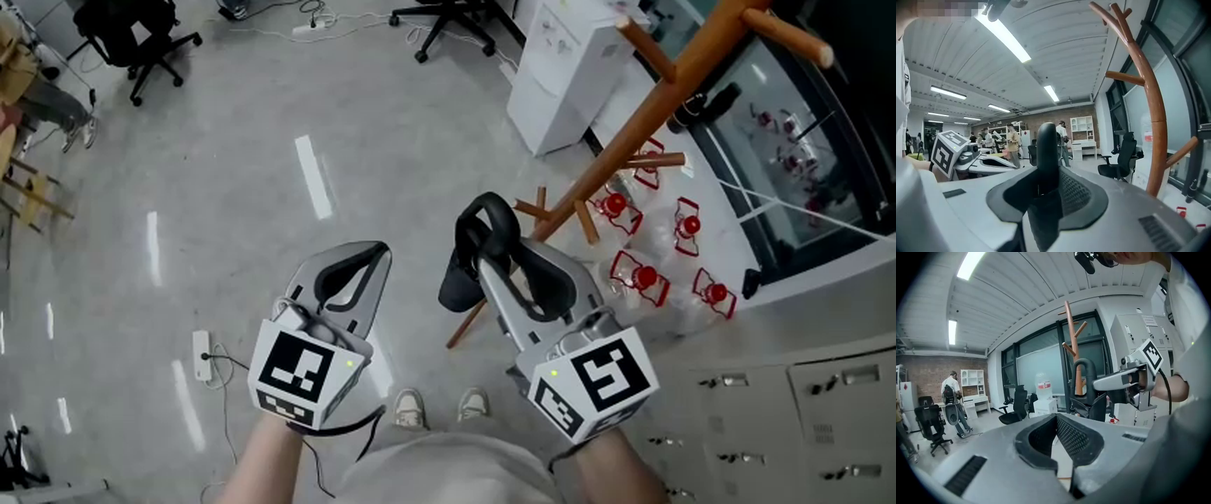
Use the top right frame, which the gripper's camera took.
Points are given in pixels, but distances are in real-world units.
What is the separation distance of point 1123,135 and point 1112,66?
1.86 metres

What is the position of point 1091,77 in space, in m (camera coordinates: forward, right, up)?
(2.494, 1.267, 1.593)

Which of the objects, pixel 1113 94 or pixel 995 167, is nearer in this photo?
pixel 995 167

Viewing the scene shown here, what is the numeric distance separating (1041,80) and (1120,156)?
2918 millimetres

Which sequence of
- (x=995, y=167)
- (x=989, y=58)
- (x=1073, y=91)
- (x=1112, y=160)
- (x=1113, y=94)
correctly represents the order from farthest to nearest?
(x=1073, y=91)
(x=1113, y=94)
(x=1112, y=160)
(x=989, y=58)
(x=995, y=167)

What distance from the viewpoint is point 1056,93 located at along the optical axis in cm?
346.2

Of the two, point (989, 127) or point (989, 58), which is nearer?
point (989, 58)

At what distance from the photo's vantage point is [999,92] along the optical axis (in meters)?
2.77

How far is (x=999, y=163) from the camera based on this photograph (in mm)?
171

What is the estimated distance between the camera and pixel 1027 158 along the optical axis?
422.3 cm

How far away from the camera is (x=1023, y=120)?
496.4cm

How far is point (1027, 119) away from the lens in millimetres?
4896

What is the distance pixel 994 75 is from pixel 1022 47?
57.04 inches

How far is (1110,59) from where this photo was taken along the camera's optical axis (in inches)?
55.90

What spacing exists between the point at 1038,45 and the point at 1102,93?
2799 millimetres

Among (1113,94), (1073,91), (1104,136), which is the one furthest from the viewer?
(1073,91)

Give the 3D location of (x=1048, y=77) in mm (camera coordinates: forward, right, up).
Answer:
(2396, -137, 1478)

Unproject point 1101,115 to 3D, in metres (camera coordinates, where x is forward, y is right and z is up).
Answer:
(3.143, 1.929, 0.399)

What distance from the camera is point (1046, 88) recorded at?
2311 mm

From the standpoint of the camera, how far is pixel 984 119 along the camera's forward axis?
500.2 centimetres

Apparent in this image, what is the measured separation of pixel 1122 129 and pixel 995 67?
393.0 cm

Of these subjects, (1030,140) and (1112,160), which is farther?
(1030,140)

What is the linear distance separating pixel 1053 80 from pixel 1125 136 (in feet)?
8.19
